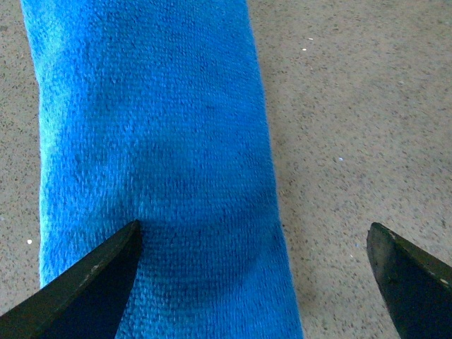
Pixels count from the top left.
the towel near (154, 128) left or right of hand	left
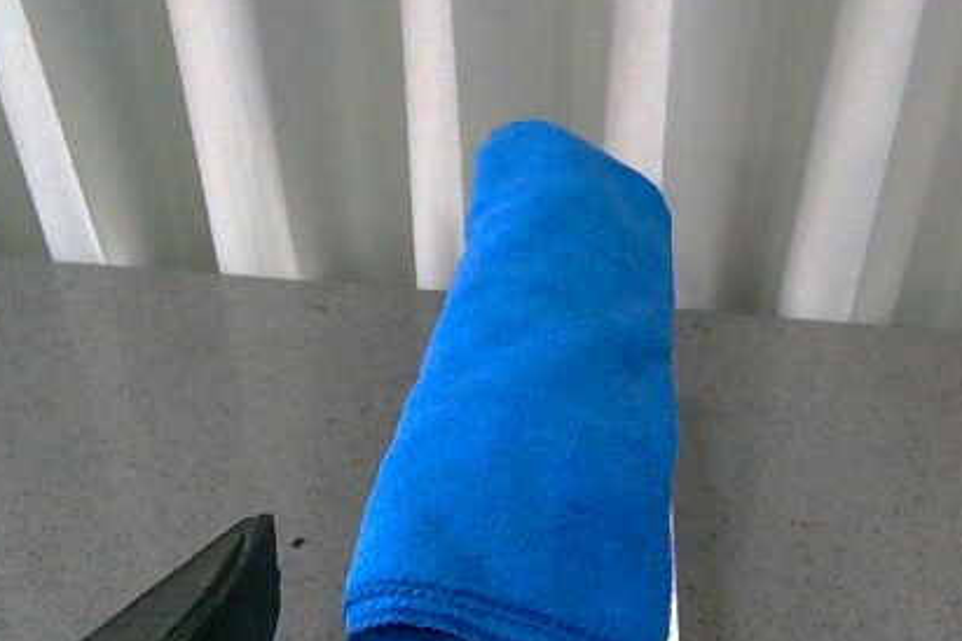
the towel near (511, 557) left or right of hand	left
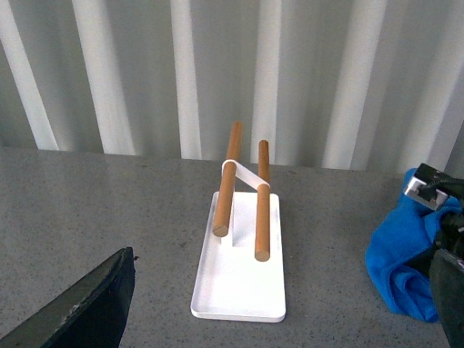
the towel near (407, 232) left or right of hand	right
